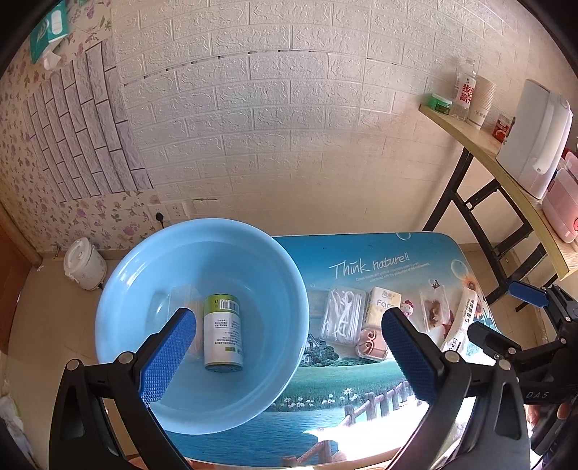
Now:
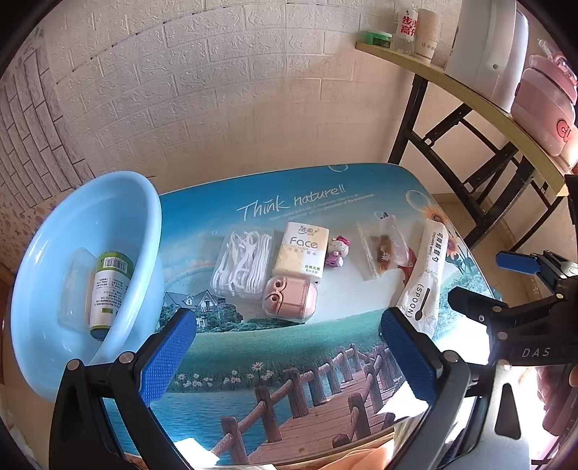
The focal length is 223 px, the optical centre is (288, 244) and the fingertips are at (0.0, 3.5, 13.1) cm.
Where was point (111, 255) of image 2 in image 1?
[226, 298]
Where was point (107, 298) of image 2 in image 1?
[229, 338]
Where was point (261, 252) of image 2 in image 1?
[355, 309]
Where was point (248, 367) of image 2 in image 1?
[341, 392]
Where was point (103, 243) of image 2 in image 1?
[201, 278]
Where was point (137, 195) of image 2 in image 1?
[261, 250]
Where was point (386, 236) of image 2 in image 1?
[437, 302]
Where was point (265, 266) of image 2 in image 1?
[358, 320]
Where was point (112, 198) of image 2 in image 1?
[221, 242]
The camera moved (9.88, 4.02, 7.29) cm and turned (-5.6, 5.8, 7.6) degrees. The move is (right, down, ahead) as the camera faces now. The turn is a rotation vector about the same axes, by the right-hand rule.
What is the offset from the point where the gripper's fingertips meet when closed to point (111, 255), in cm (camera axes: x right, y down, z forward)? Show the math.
Match in image 1: (226, 298)
Lens distortion: too large to triangulate
Depth by eye ≈ 18.6 cm
Right of the camera ≈ -19.3 cm
Down from the camera ≈ 1.2 cm
From the fingertips = (right, down, depth) − fingertips = (-19.3, 1.2, 18.6) − (0.0, 3.5, 13.1) = (-19.3, -2.3, 5.5) cm
Is that point where the fingertips would close? no
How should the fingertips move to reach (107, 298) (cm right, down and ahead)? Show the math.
Match in image 1: (229, 338)
Lens distortion: too large to triangulate
Depth by eye ≈ 15.6 cm
Right of the camera ≈ -17.3 cm
Down from the camera ≈ 5.1 cm
From the fingertips = (right, down, depth) − fingertips = (-17.3, 5.1, 15.6) − (0.0, 3.5, 13.1) = (-17.3, 1.6, 2.5) cm
Is that point where the fingertips would close? no
